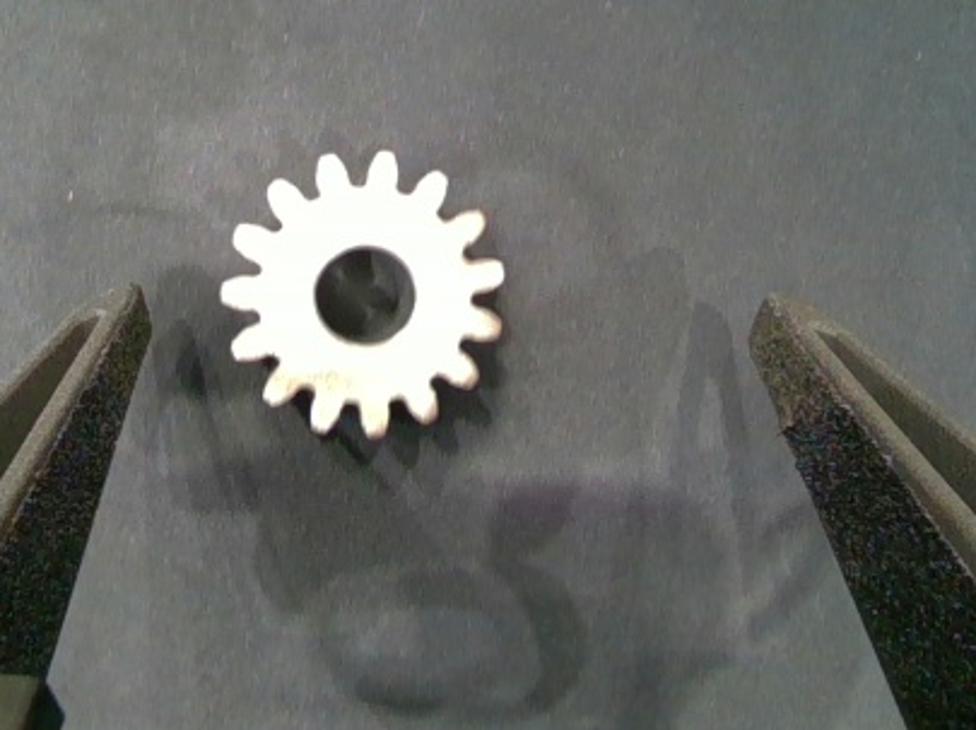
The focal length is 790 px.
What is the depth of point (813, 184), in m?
0.151
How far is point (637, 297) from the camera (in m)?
0.148
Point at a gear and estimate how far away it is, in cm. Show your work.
Position in the image: (355, 372)
Opposite edges: (222, 295), (475, 295)
Apparent span = 475 − 222 = 253 px
Actual span ≈ 3.8 cm
Distance = focal length × actual span ÷ apparent span = 790 × 3.8 ÷ 253 = 11.9 cm
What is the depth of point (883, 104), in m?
0.152
